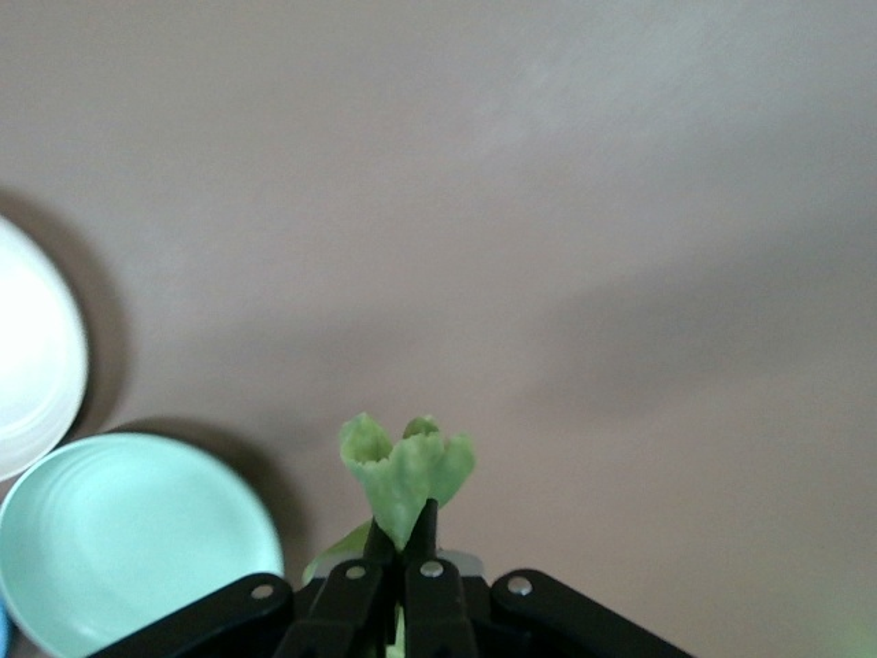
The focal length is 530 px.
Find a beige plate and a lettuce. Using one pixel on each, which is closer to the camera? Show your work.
Beige plate: pixel (29, 357), depth ≈ 34.1 cm
Lettuce: pixel (407, 474), depth ≈ 14.8 cm
Comparison: 14.8 < 34.1
Closer: lettuce
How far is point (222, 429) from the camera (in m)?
0.368
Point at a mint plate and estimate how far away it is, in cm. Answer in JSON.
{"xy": [139, 535], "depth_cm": 37.8}
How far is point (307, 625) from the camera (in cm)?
9.1
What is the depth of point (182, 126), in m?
0.325
